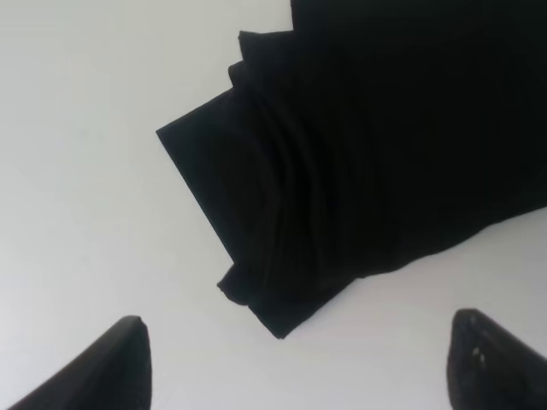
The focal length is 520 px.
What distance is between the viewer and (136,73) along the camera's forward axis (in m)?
0.307

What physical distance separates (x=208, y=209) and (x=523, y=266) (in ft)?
0.645

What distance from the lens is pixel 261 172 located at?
29.7 cm

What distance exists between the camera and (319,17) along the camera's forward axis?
0.990ft

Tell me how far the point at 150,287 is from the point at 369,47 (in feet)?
0.609

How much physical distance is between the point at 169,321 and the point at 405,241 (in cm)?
14.3

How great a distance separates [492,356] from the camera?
0.298 feet

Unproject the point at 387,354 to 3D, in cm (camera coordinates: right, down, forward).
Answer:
(6.8, 9.0, 31.0)

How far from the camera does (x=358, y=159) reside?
29.2 centimetres

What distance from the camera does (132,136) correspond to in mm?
304

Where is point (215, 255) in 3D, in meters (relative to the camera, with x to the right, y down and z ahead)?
(-0.033, 0.031, 0.304)

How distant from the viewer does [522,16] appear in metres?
0.302

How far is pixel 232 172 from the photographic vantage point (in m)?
0.301

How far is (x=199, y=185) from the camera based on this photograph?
302 mm

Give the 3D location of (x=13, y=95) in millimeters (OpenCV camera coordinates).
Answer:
(-147, -61, 298)

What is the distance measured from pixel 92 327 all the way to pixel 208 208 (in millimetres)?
92

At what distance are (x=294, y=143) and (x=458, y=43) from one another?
0.363 ft

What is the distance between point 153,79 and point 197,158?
5.4 centimetres
